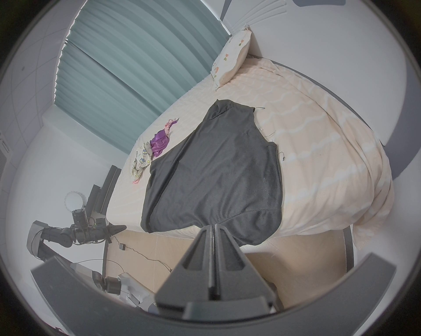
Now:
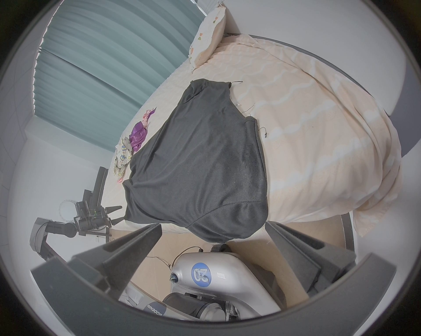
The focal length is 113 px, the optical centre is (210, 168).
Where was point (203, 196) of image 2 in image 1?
[228, 204]
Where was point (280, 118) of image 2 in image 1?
[295, 145]
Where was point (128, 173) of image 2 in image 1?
[146, 176]
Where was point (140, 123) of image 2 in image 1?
[163, 131]
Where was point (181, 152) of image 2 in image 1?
[207, 164]
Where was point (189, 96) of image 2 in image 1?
[214, 114]
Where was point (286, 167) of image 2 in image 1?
[297, 185]
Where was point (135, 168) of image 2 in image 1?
[155, 172]
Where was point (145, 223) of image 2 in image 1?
[164, 224]
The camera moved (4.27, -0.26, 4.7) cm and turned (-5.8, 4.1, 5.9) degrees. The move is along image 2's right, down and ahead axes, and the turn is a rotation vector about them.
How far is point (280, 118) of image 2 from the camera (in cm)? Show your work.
In image 1: (295, 145)
Lens distortion: too large to triangulate
Estimated depth ≈ 16.7 cm
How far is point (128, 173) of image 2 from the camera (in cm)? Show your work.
In image 1: (146, 176)
Lens distortion: too large to triangulate
Estimated depth ≈ 59.4 cm
